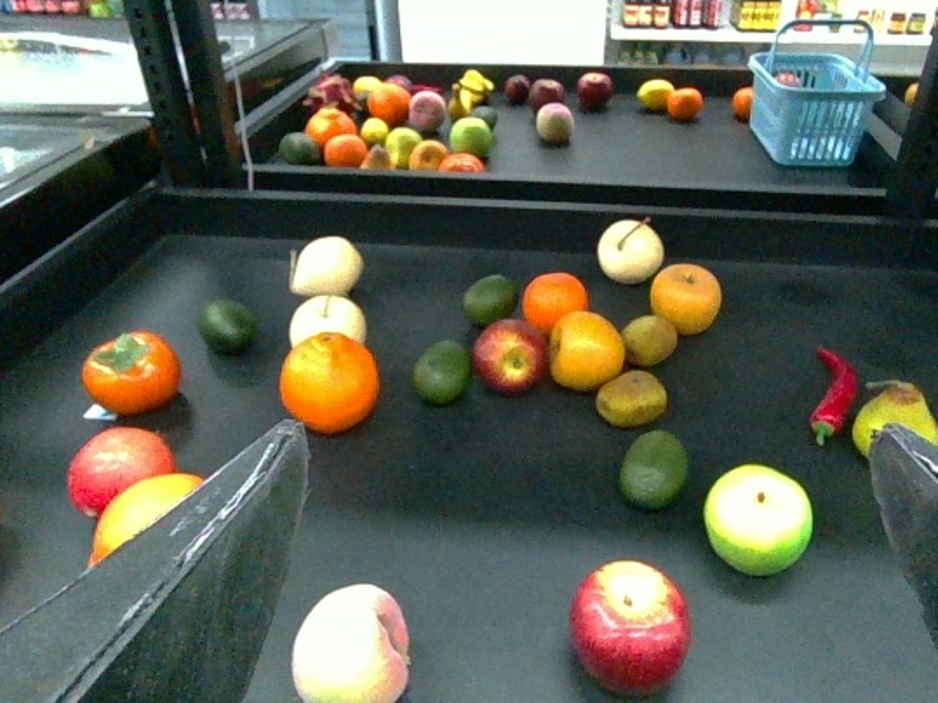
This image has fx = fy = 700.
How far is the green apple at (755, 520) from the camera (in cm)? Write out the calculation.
True size ≈ 8.7 cm
Edge pixels: (719, 557), (795, 481)
Apparent size = √((795 - 719)² + (557 - 481)²) = 107 px
Depth = focal length · true size / apparent size = 700 · 8.7 / 107 = 56.9 cm
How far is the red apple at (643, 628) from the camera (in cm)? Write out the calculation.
True size ≈ 7.8 cm
Edge pixels: (571, 628), (690, 628)
Apparent size = 690 - 571 = 119 px
Depth = focal length · true size / apparent size = 700 · 7.8 / 119 = 45.9 cm
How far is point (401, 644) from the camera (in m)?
0.468
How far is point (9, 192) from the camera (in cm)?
86.0
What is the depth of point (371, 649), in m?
0.432
